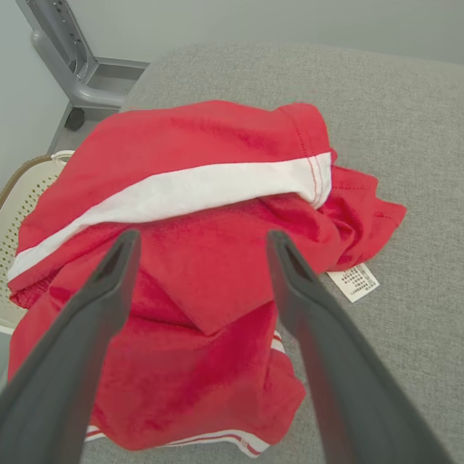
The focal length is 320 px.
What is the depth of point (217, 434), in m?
0.196
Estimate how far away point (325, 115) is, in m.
0.299
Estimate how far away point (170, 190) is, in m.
0.192
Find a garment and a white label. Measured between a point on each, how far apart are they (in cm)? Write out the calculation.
Garment: at (209, 173), depth ≈ 19.1 cm
White label: at (355, 281), depth ≈ 22.9 cm
Difference across the image ≈ 13.1 cm
Depth difference = 22.9 - 19.1 = 3.8 cm
Distance = √(difference across the image² + depth difference²) = √(13.1² + 3.8²) = 13.6 cm
